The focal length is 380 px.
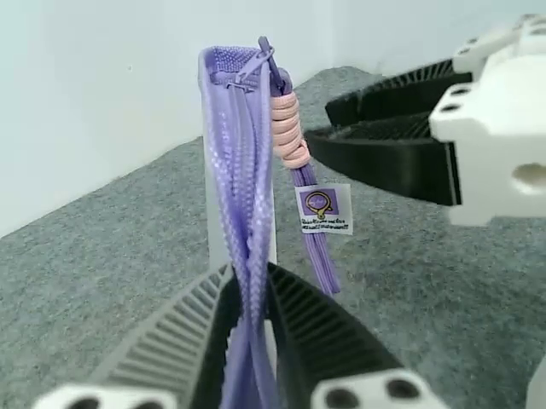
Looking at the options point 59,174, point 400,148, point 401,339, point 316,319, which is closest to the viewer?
point 316,319

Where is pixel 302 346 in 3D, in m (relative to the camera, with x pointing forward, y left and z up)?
(0.091, -0.007, -0.033)

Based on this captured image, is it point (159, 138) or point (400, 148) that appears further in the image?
point (159, 138)

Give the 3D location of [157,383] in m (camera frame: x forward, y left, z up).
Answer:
(0.078, 0.023, -0.036)

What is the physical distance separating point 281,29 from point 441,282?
0.52 metres

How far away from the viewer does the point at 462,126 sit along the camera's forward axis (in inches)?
4.19

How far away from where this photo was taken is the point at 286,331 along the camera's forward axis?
0.10 meters

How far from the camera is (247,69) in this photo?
15.8 centimetres

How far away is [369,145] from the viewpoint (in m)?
0.13

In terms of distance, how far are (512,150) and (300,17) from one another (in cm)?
66.8

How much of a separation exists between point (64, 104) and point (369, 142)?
17.07 inches

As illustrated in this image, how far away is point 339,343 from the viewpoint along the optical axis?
9.1cm

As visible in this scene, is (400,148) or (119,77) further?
(119,77)

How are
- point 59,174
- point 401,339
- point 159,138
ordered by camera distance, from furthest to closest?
point 159,138 → point 59,174 → point 401,339

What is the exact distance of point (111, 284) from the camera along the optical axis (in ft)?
1.20

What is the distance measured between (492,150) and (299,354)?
0.07 m

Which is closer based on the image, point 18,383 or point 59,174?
point 18,383

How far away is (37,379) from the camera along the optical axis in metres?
0.29

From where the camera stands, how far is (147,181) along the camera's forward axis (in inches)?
20.30

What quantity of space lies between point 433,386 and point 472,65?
0.672ft

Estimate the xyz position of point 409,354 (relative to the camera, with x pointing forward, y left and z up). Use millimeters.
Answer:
(274, -98, -107)

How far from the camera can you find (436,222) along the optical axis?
0.38m

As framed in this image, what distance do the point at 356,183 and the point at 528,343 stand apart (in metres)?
0.23
